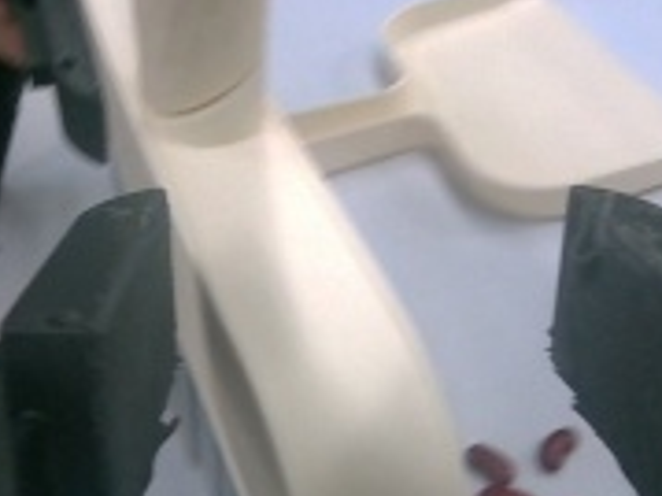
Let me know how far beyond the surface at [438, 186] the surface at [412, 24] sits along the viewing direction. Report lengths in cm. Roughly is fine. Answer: By about 8 cm.
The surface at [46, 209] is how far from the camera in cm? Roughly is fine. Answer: 38 cm.
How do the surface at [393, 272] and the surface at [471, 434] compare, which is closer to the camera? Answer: The surface at [471, 434] is nearer.
